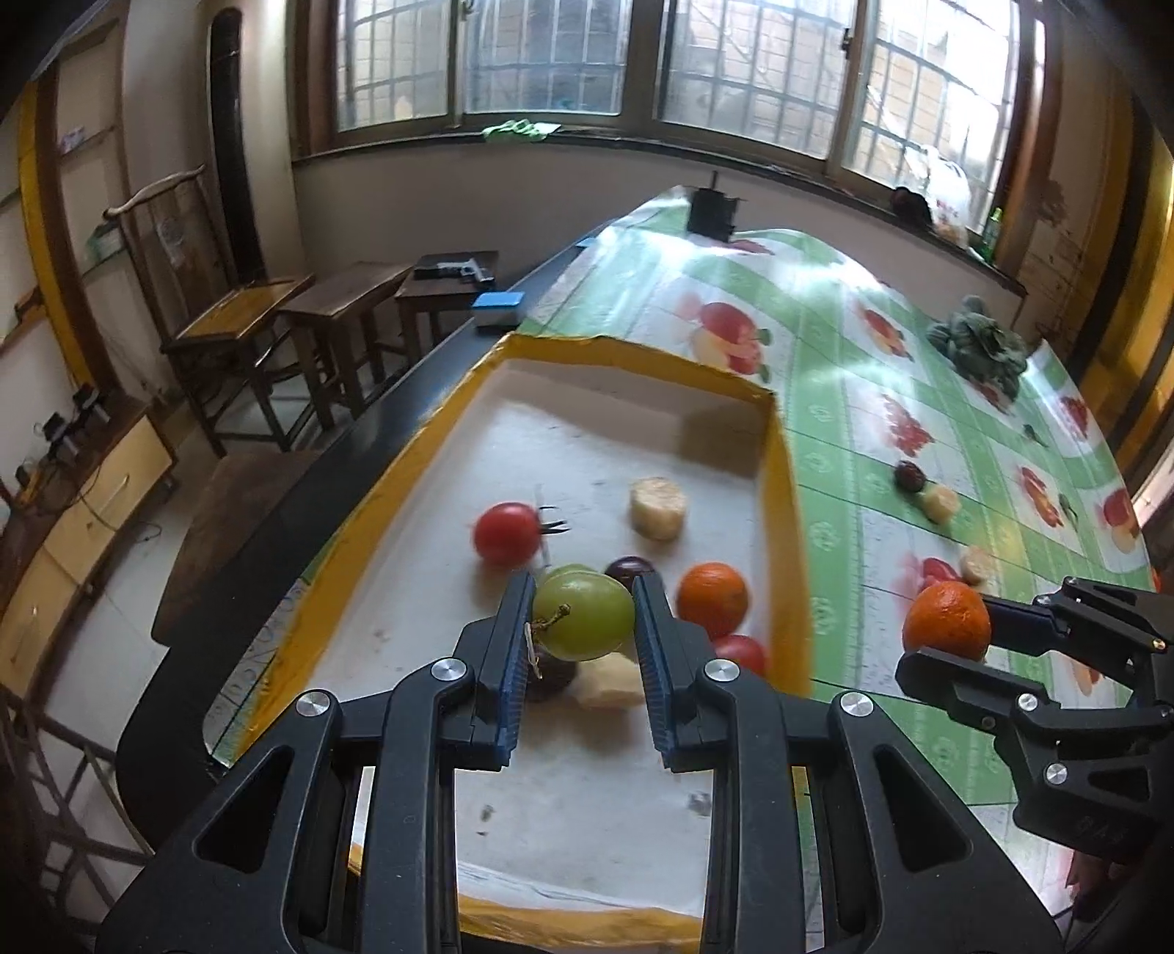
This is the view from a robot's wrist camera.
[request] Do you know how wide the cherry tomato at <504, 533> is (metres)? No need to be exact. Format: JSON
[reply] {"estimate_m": 0.04}
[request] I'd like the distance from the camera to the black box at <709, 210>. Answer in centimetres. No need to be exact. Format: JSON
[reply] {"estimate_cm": 45}
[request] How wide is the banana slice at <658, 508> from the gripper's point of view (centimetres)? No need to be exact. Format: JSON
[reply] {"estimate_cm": 3}
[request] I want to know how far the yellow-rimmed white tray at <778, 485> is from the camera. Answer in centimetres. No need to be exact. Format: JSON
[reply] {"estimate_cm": 23}
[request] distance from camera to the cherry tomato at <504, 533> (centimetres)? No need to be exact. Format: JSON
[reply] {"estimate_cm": 20}
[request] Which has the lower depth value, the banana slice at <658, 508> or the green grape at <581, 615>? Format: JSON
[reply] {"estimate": "green grape"}
